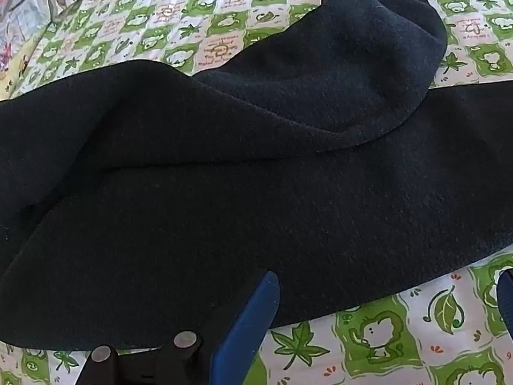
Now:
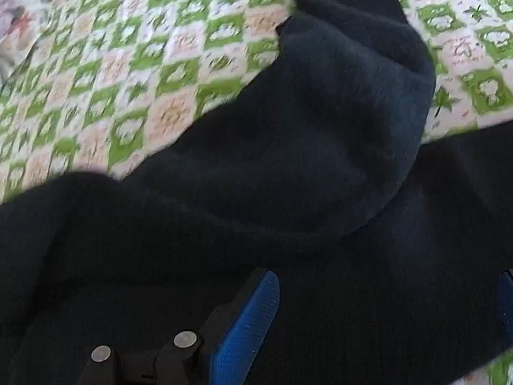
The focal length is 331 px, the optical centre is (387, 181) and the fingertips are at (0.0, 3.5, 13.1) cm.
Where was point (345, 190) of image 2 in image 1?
[366, 108]
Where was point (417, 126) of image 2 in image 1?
[428, 72]
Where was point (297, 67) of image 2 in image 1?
[335, 14]
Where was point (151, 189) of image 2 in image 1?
[205, 84]
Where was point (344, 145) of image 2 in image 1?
[368, 76]
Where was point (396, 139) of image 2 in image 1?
[411, 75]
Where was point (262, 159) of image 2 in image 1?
[299, 78]
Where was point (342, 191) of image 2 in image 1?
[363, 108]
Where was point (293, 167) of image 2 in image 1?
[324, 86]
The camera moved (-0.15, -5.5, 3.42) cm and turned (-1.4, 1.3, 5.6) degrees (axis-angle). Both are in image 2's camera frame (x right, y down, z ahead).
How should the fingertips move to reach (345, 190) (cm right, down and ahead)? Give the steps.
In image 1: (366, 108)
Lens distortion: small
With the camera's turn undone = (366, 108) rotated by (1.4, -1.3, -5.6) degrees = (351, 102)
Shift in y = 102 - 190 = -88 px
Pixels from centre = 102 - 181 = -79 px
Depth = (focal length · move down - pixels from centre · move ahead) / shift = (331 · (-5.5) - (-79) · 3.42) / (-88) = (-1820.5 - (-270.18)) / (-88) = -1550.32 / (-88) = 17.6 cm
Right of the camera = (x - centre x) · depth / focal length = (345 - 387) · 17.6 / 331 = -2.2 cm
Down from the camera = (y - centre y) · depth / focal length = (190 - 181) · 17.6 / 331 = 0.5 cm
Offset = (right, down, depth) - fingertips = (-2.2, 0.5, 17.6) - (0.0, 3.5, 13.1) = (-2.2, -3.0, 4.5) cm
If I closed now, would that point be between the fingertips? no
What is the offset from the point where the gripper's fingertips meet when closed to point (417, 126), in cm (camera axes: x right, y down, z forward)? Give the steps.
In image 1: (428, 72)
Lens distortion: too large to triangulate
Depth by eye ≈ 19.8 cm
Right of the camera = (x - centre x) · depth / focal length = (417 - 387) · 19.8 / 331 = 1.8 cm
Down from the camera = (y - centre y) · depth / focal length = (126 - 181) · 19.8 / 331 = -3.3 cm
Offset = (right, down, depth) - fingertips = (1.8, -3.3, 19.8) - (0.0, 3.5, 13.1) = (1.8, -6.8, 6.7) cm
If I closed now, would that point be between the fingertips? no
